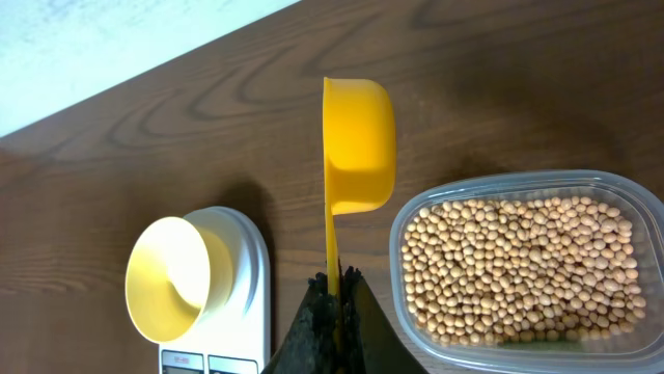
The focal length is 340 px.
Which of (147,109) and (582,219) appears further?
(147,109)

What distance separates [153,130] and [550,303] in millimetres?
542

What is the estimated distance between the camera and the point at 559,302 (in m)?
0.219

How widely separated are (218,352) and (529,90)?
397 mm

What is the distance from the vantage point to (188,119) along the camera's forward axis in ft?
1.602

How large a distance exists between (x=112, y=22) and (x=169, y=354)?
17.22 inches

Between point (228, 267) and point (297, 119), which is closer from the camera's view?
point (228, 267)

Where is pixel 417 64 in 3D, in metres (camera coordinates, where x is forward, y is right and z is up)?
(0.345, 0.091, 0.123)

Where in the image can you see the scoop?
(358, 136)

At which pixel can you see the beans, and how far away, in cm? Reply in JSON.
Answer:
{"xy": [519, 271], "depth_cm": 22.6}

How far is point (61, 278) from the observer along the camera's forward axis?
0.553 meters

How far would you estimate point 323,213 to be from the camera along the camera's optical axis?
14.09 inches

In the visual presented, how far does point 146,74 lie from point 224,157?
255 mm

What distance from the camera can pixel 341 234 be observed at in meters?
0.344

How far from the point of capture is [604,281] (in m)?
0.214

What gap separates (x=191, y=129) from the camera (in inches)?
18.97

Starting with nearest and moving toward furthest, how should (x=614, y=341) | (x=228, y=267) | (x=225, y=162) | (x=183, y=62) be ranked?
(x=614, y=341) < (x=228, y=267) < (x=225, y=162) < (x=183, y=62)

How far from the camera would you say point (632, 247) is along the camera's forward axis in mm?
205

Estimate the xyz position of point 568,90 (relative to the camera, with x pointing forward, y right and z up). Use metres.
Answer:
(0.279, 0.201, 0.079)
